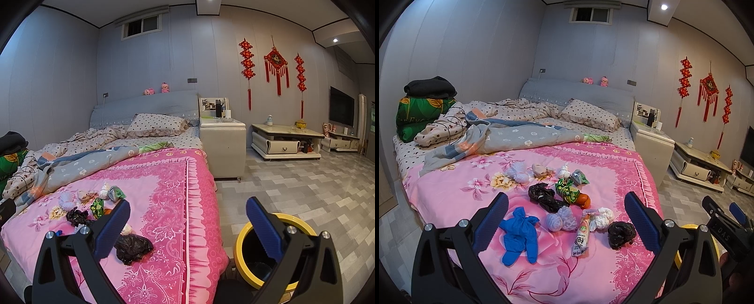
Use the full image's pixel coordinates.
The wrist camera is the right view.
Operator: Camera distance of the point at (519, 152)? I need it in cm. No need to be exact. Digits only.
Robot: 72
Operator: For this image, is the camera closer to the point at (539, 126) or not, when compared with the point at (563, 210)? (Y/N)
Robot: N
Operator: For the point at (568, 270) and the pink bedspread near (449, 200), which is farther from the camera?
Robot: pink bedspread near (449, 200)
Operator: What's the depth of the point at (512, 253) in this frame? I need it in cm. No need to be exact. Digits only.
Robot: 22
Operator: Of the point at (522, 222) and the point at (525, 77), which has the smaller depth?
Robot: point at (522, 222)
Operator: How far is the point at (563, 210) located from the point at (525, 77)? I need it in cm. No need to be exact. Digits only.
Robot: 285
